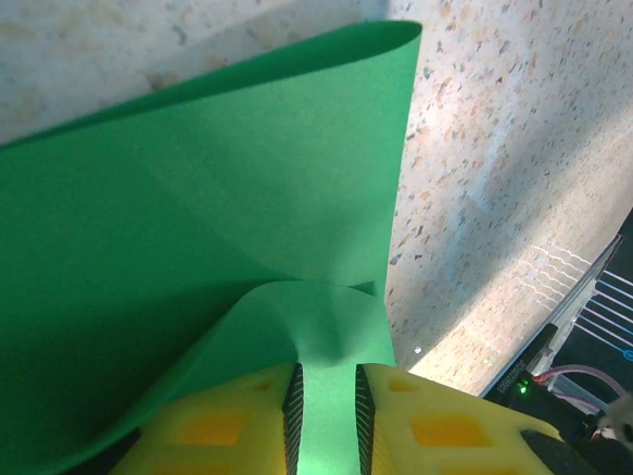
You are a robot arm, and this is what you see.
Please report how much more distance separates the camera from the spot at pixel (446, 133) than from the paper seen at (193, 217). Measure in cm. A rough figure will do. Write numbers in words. four centimetres
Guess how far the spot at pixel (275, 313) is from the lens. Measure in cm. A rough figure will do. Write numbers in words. eight centimetres
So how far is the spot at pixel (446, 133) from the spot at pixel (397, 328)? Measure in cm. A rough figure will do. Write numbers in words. seven centimetres
